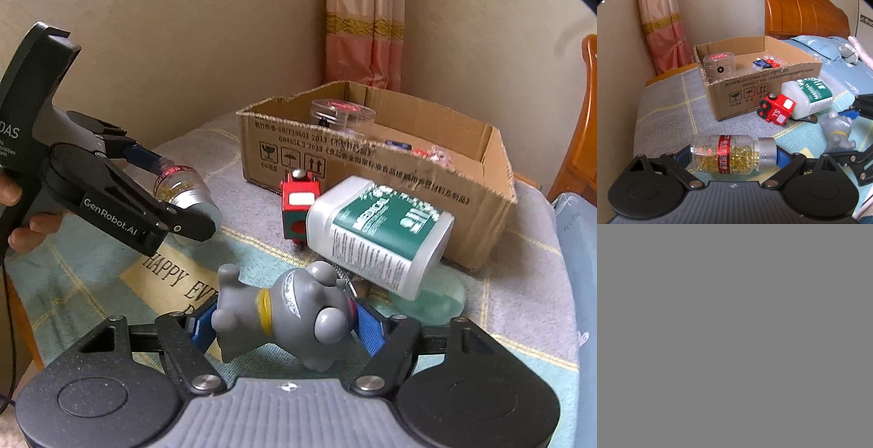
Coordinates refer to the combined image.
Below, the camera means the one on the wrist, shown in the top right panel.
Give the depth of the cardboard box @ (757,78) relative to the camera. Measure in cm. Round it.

18 centimetres

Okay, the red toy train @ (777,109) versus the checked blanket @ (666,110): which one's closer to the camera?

The red toy train

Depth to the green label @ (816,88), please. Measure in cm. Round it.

18 centimetres

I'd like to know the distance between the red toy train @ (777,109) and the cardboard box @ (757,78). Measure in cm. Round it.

6 centimetres

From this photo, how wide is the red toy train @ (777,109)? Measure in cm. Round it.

5 centimetres

